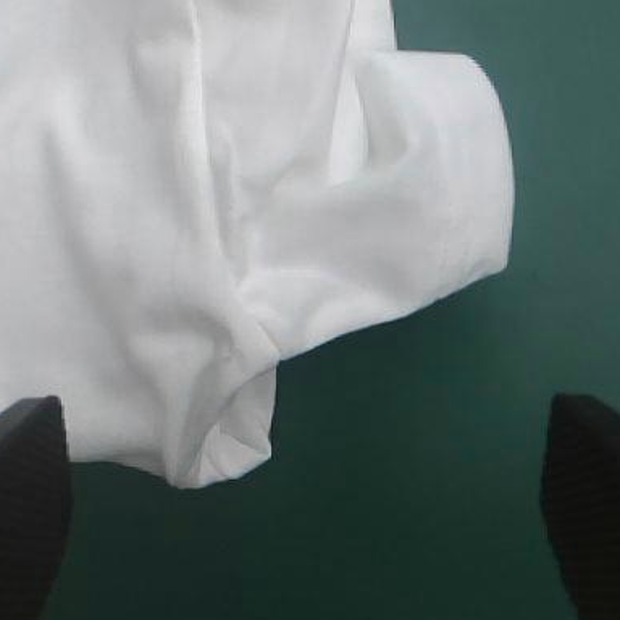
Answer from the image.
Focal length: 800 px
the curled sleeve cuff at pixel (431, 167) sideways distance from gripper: Right 29 millimeters.
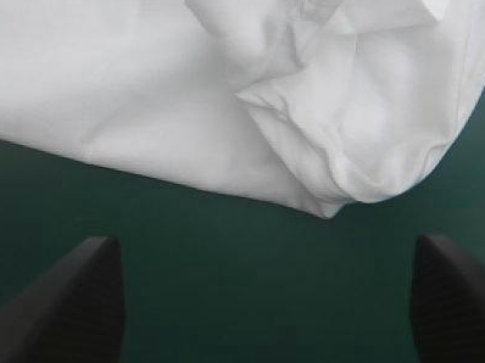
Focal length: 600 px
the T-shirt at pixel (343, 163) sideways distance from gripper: Right 30 millimeters.
